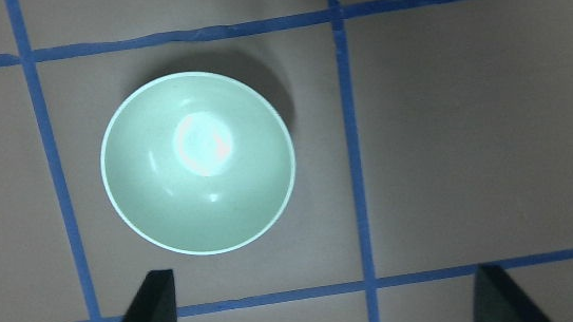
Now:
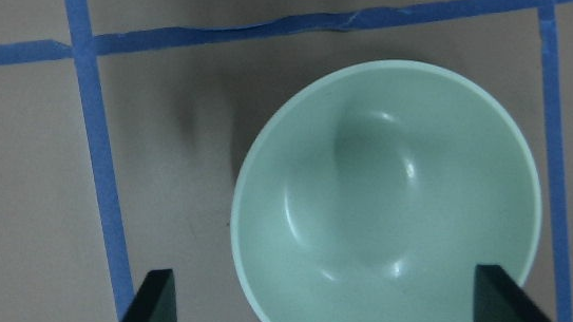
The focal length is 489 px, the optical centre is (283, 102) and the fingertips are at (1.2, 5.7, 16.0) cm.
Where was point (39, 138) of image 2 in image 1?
[5, 113]
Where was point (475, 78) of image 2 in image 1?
[288, 71]
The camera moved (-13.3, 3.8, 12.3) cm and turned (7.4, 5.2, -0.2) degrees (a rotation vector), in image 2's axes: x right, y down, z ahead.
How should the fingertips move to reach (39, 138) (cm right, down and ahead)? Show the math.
Same point in image 1: (5, 113)
Lens distortion: small
Corrected for the turn = (5, 113) rotated by (-7.4, -5.2, 0.2) degrees = (-61, 178)
Parallax in x = -61 - 39 = -100 px
Pixels from centre = -61 - 283 = -344 px
Depth = (focal length * move right - pixels from centre * move ahead) / parallax = (489 * (-13.3) - (-344) * 12.3) / (-100) = (-6503.7 - (-4231.2)) / (-100) = -2272.5 / (-100) = 22.7 cm
Right of the camera = (x - centre x) * depth / focal length = (39 - 283) * 22.7 / 489 = -11.3 cm
Down from the camera = (y - centre y) * depth / focal length = (138 - 102) * 22.7 / 489 = 1.7 cm
Offset = (right, down, depth) - fingertips = (-11.3, 1.7, 22.7) - (1.2, 5.7, 16.0) = (-12.5, -4.0, 6.7) cm
If I closed now, would that point be between the fingertips? no
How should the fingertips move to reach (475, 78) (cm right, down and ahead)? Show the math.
Same point in image 1: (288, 71)
Lens distortion: small
Corrected for the turn = (288, 71) rotated by (-7.4, -5.2, 0.2) degrees = (243, 134)
Parallax in x = 243 - 475 = -232 px
Pixels from centre = 243 - 283 = -40 px
Depth = (focal length * move right - pixels from centre * move ahead) / parallax = (489 * (-13.3) - (-40) * 12.3) / (-232) = (-6503.7 - (-492)) / (-232) = -6011.7 / (-232) = 25.9 cm
Right of the camera = (x - centre x) * depth / focal length = (475 - 283) * 25.9 / 489 = 10.2 cm
Down from the camera = (y - centre y) * depth / focal length = (78 - 102) * 25.9 / 489 = -1.3 cm
Offset = (right, down, depth) - fingertips = (10.2, -1.3, 25.9) - (1.2, 5.7, 16.0) = (9.0, -7.0, 9.9) cm
If I closed now, would that point be between the fingertips? no
